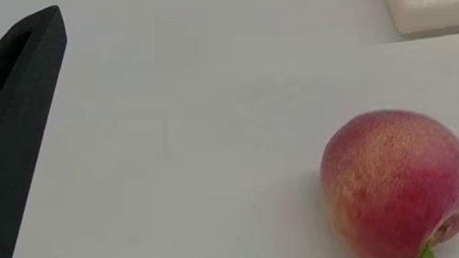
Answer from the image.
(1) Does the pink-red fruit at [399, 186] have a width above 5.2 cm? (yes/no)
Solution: yes
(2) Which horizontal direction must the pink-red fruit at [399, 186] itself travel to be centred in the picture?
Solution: left
